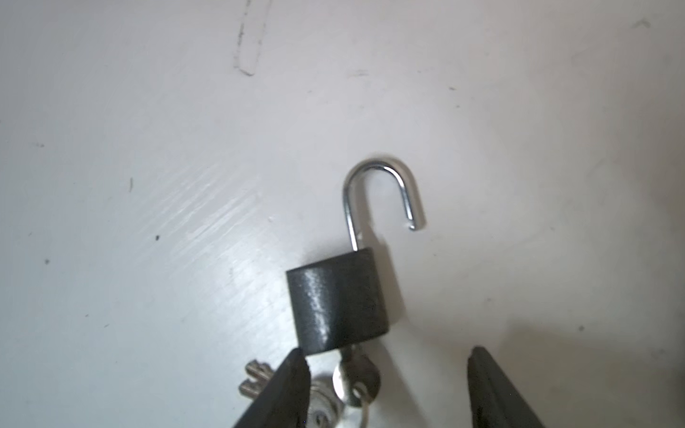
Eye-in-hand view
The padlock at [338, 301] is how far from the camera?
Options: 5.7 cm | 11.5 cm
11.5 cm
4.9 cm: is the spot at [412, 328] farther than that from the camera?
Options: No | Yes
Yes
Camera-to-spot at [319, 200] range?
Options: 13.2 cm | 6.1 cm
13.2 cm
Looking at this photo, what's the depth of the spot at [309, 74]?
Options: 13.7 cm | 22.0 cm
13.7 cm
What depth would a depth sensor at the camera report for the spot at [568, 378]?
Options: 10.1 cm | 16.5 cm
10.1 cm
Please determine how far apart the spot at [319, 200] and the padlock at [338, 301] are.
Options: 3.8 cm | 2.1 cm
3.8 cm
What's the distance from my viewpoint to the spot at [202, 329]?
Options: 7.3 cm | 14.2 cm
14.2 cm
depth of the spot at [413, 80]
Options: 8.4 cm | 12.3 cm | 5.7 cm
12.3 cm
